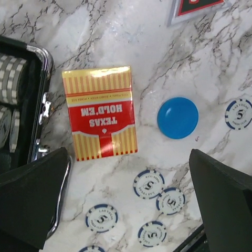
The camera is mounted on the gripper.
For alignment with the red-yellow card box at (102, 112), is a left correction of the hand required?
yes
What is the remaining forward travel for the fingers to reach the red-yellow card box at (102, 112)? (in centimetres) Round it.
6 cm
